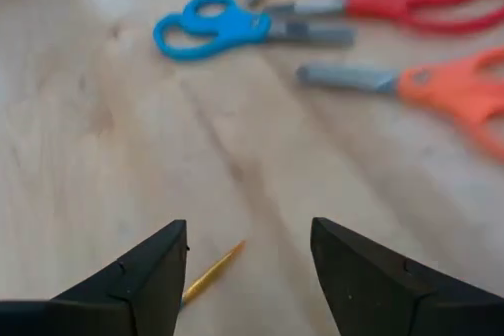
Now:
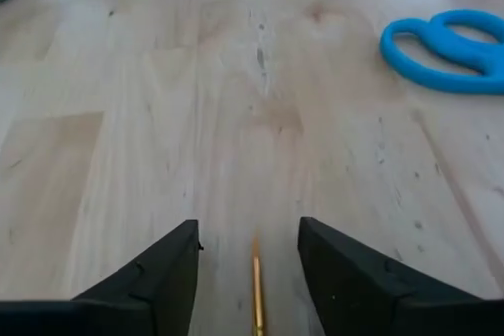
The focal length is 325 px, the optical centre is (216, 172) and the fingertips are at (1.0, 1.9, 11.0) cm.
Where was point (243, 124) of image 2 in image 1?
[78, 138]
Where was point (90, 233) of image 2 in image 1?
out of view
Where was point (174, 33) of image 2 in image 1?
[20, 89]
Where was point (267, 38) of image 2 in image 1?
[85, 66]
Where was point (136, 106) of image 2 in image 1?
[5, 155]
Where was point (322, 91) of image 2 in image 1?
[124, 92]
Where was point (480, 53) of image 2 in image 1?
[212, 23]
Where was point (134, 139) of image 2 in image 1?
[9, 180]
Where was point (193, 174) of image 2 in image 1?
[51, 188]
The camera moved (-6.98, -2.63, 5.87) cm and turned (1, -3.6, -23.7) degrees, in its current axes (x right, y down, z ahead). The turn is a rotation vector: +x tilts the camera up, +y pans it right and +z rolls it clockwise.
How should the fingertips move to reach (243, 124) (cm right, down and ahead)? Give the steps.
In image 1: (78, 138)
Lens distortion: small
Corrected for the turn = (78, 138) rotated by (-1, 3.6, 23.7) degrees = (125, 97)
Shift in x = 125 - 243 = -118 px
Pixels from centre = 125 - 216 = -91 px
Depth = (focal length × move right - pixels from centre × move ahead) / shift = (325 × (-6.98) - (-91) × 5.87) / (-118) = (-2268.5 - (-534.17)) / (-118) = -1734.33 / (-118) = 14.7 cm
Right of the camera = (x - centre x) × depth / focal length = (243 - 216) × 14.7 / 325 = 1.2 cm
Down from the camera = (y - centre y) × depth / focal length = (124 - 172) × 14.7 / 325 = -2.2 cm
From the fingertips = (right, down, depth) - fingertips = (1.2, -2.2, 14.7) - (1.0, 1.9, 11.0) = (0.2, -4.1, 3.7) cm
Is that point where the fingertips would close? no
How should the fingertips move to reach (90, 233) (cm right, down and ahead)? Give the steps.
In image 1: out of view, so can't triangulate
Estimated depth ≈ 12.3 cm
Right of the camera = (x - centre x) × depth / focal length = (90 - 216) × 12.3 / 325 = -4.8 cm
Down from the camera = (y - centre y) × depth / focal length = (233 - 172) × 12.3 / 325 = 2.3 cm
From the fingertips = (right, down, depth) - fingertips = (-4.8, 2.3, 12.3) - (1.0, 1.9, 11.0) = (-5.8, 0.4, 1.3) cm
Is that point where the fingertips would close? no
